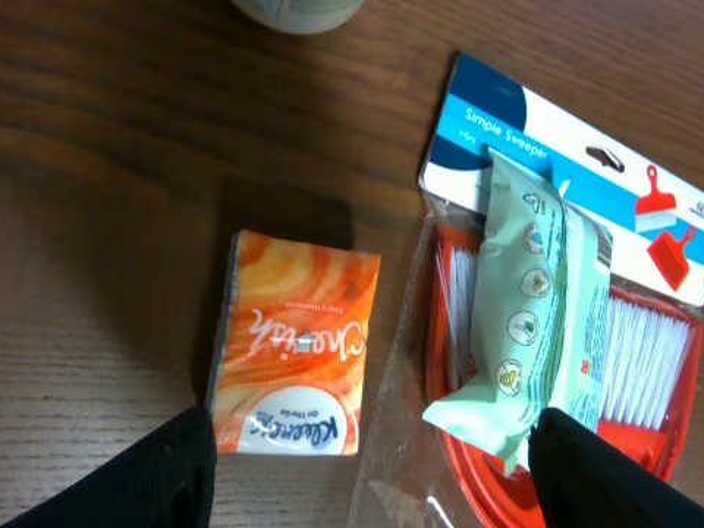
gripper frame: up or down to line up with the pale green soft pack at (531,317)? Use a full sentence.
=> In the gripper's own frame, the vertical direction toward the pale green soft pack at (531,317) is down.
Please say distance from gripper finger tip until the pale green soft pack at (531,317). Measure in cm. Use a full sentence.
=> From the fingertips, the distance to the pale green soft pack at (531,317) comes to 10.5 cm.
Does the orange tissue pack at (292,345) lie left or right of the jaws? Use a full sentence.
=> To reach the orange tissue pack at (292,345), the hand has to go left.
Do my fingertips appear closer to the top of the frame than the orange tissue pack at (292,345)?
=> No.
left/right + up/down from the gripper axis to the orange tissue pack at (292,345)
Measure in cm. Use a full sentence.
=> To center the orange tissue pack at (292,345) on the tool axis, the gripper moves 2.7 cm to the left and 2.3 cm down.
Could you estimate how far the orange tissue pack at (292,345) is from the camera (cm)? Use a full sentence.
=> The distance from the camera to the orange tissue pack at (292,345) comes out to 16.0 cm.
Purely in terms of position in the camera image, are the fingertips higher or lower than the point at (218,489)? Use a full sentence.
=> In the camera image, the fingertips appear higher than the point at (218,489).
